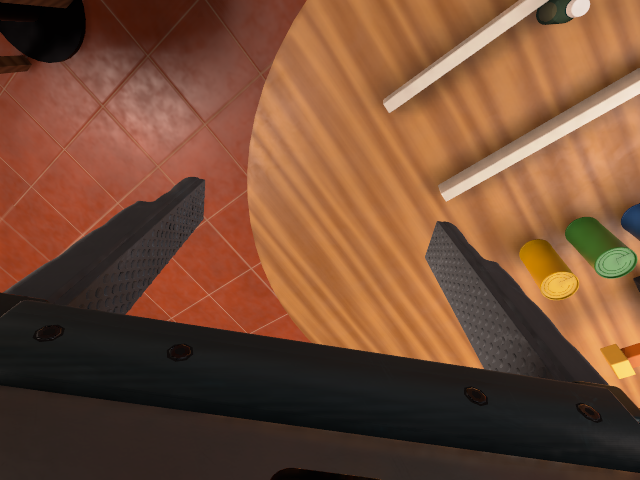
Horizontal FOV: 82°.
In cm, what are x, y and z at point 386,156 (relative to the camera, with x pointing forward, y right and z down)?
(70.7, 12.8, -16.0)

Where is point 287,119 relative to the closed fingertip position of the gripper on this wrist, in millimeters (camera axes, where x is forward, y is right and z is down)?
(494, -62, -218)

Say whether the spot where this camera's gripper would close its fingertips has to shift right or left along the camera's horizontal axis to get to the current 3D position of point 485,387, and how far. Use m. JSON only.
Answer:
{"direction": "right", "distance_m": 0.034}

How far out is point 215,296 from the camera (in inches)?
77.80

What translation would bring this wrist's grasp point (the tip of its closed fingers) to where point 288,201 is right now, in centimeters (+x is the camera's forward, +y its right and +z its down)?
(57.6, -6.7, -7.1)

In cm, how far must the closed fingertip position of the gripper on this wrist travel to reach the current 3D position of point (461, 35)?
55.2

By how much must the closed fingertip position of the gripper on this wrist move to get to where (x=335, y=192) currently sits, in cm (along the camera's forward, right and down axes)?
(55.0, 3.2, -8.6)

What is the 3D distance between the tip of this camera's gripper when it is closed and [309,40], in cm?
53.8

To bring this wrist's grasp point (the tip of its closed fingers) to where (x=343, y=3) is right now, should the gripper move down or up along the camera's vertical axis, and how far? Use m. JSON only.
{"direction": "up", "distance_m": 0.373}

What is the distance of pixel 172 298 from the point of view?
6.662ft

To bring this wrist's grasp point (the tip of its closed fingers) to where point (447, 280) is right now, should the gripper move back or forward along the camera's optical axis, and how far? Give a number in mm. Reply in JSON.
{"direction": "back", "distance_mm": 28}

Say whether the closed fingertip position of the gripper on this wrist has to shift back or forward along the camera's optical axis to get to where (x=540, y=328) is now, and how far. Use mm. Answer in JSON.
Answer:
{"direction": "back", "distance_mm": 86}

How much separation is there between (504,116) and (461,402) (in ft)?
2.26

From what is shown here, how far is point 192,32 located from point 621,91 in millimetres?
1350

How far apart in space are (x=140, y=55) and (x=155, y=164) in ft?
1.44

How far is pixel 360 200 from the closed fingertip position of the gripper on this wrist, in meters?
0.56

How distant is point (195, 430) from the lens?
5.5 centimetres

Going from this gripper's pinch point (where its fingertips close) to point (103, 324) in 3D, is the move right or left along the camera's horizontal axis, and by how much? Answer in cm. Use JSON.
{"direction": "left", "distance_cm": 4.3}

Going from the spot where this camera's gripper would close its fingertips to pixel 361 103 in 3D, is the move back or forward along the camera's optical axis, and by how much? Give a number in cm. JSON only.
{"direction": "forward", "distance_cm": 46.0}

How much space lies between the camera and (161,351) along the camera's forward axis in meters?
0.07
